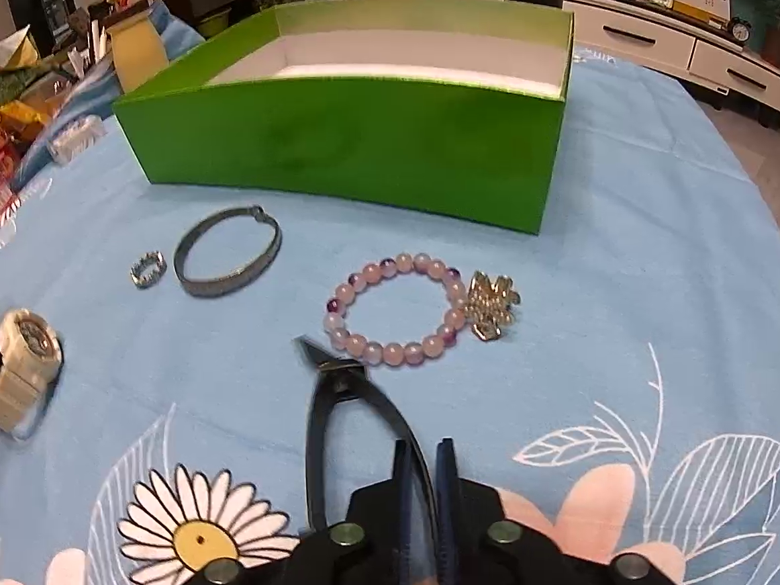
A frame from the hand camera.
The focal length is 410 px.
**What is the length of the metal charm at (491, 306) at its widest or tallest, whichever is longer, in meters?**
0.026

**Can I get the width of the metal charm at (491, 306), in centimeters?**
1.8

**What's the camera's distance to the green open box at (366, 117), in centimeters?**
16.0

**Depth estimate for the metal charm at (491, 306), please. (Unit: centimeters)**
15.2

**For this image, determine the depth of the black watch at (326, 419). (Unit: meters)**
0.142

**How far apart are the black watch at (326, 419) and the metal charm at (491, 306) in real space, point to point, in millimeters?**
73

